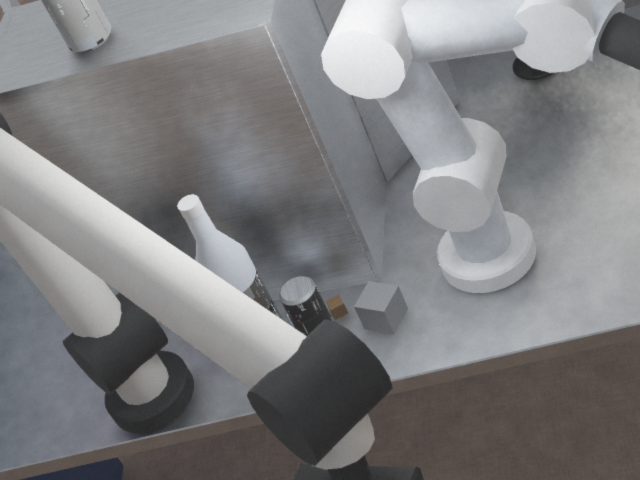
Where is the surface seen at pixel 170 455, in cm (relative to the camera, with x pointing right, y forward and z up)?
(-36.8, 291.4, -53.0)

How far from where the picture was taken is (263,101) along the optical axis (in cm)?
156.0

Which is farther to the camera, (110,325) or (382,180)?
(382,180)

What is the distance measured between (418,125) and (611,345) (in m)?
1.349

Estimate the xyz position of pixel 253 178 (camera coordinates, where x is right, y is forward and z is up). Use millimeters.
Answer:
(-93, 1656, 86)

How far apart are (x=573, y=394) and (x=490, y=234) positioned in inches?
43.26

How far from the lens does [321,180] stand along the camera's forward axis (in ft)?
5.413

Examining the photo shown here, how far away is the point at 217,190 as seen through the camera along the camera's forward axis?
5.499 feet

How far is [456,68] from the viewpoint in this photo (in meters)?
2.099

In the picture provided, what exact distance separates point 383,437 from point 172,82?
1.400m

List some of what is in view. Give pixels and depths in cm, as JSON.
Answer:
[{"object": "cube", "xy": [381, 307], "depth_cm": 167.0}]

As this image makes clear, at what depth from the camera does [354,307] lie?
5.544 feet

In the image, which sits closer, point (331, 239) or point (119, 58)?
point (119, 58)

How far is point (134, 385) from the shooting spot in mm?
1686

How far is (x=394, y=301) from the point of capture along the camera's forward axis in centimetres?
168.4

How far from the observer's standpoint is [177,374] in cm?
173.3

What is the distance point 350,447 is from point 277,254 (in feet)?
1.964

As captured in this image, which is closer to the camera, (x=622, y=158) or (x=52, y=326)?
(x=622, y=158)
